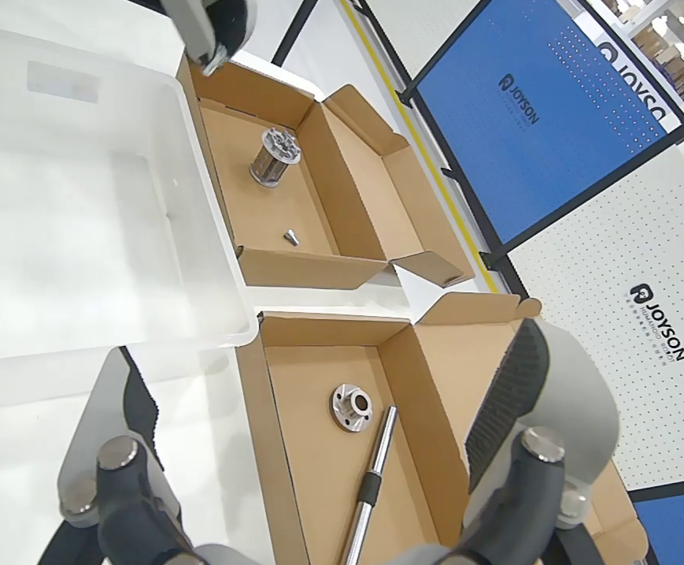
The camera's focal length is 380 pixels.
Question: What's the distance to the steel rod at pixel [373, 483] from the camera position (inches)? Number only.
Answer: 14.4

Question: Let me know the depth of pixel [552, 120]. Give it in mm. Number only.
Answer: 2108

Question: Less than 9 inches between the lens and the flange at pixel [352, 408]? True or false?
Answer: False

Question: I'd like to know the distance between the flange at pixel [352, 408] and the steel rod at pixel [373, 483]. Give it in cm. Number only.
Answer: 7.7

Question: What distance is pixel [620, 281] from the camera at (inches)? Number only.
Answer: 72.3

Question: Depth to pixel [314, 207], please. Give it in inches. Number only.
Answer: 22.9

